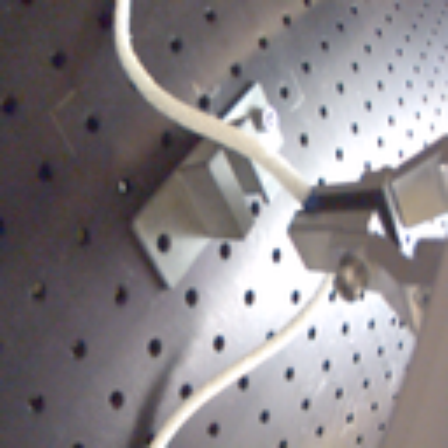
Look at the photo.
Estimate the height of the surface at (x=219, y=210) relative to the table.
Roughly 21 mm.
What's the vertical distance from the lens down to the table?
Roughly 147 mm.
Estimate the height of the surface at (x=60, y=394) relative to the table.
Roughly 0 mm.
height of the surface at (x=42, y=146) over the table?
Roughly 0 mm.
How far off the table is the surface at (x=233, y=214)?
Roughly 28 mm.
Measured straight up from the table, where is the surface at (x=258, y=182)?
Roughly 25 mm.
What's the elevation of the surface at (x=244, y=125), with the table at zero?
Roughly 28 mm.
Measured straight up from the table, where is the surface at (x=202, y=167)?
Roughly 25 mm.
